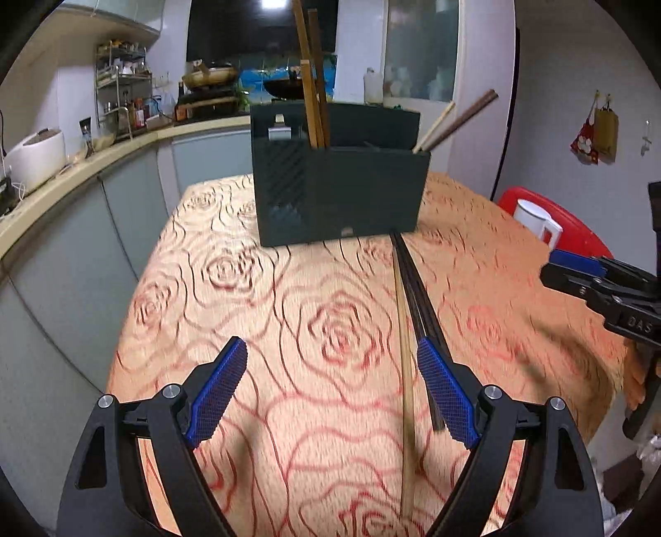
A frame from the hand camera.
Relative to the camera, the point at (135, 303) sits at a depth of 8.1 inches.
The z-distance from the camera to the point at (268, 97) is 48.3 inches.
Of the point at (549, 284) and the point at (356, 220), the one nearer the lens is the point at (549, 284).
